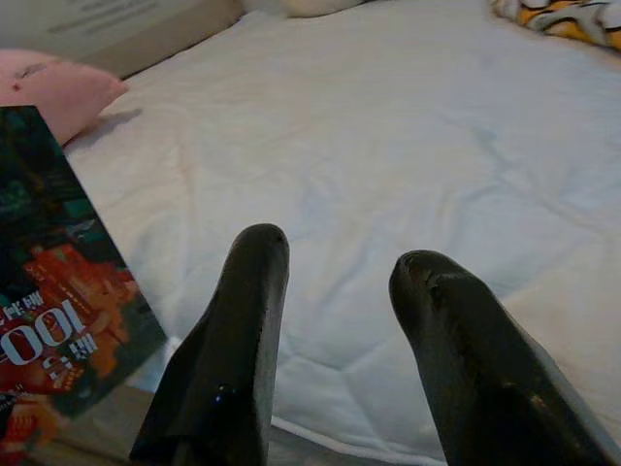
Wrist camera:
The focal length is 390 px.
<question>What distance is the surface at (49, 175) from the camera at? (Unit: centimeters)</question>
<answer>Roughly 25.2 cm.</answer>
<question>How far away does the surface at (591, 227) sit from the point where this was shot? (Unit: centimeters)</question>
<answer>27.8 cm or so.</answer>
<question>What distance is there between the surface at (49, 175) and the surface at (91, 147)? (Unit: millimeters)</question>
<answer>roughly 375 mm</answer>
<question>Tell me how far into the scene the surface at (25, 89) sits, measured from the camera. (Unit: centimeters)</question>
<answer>53.3 cm or so.</answer>
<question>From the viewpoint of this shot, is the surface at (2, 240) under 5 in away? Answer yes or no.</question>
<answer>No.</answer>
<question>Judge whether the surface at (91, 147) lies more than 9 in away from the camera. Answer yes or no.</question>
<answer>Yes.</answer>
